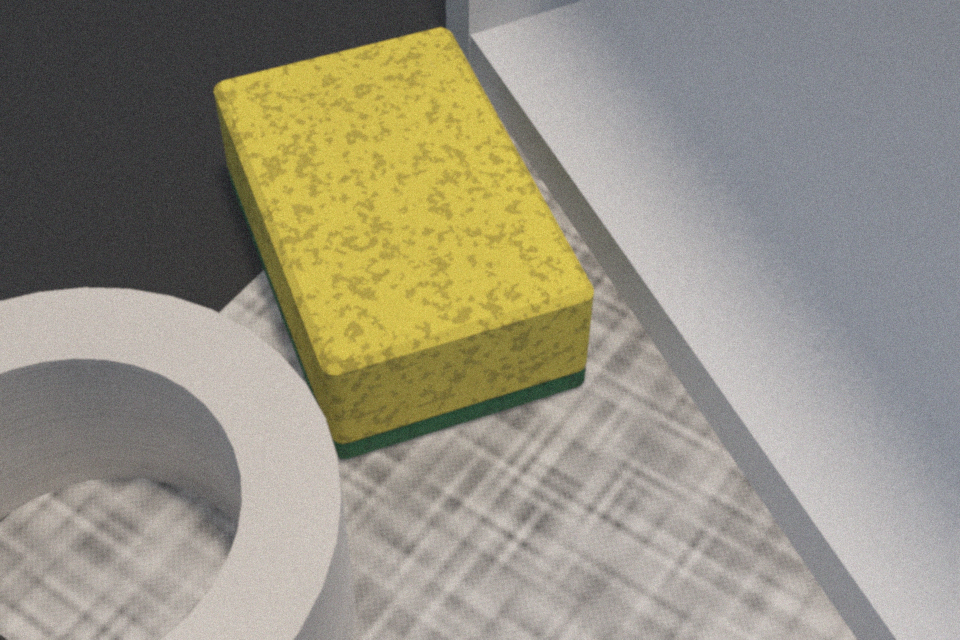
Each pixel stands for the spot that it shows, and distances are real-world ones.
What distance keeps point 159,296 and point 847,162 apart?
190mm

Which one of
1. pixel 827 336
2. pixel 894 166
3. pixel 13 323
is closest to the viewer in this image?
pixel 13 323

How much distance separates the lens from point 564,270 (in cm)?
34.5

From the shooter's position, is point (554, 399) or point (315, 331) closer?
point (315, 331)

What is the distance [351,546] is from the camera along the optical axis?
0.342 metres

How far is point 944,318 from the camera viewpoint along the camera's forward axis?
0.364 meters

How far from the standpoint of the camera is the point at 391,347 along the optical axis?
0.331 m

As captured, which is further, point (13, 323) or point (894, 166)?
point (894, 166)

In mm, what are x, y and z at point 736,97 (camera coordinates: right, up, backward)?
(73, 63, -413)

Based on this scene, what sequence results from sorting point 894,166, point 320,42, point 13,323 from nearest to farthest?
1. point 13,323
2. point 894,166
3. point 320,42

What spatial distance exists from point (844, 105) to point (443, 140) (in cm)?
12.0

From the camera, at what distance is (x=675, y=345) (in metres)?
0.366

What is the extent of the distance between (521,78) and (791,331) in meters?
0.112

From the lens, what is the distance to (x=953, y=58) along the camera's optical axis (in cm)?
42.4

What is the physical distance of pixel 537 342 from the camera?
1.140ft

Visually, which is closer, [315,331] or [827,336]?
[315,331]

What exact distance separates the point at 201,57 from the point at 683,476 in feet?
0.663

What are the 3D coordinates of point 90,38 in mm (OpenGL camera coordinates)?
(-121, 87, -452)

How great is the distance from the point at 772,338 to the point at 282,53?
18.1 centimetres

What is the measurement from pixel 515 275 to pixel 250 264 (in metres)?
0.088

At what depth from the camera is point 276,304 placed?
387 millimetres

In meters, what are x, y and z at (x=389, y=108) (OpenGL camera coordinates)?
(-0.023, 0.055, -0.379)

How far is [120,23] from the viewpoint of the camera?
0.457 m
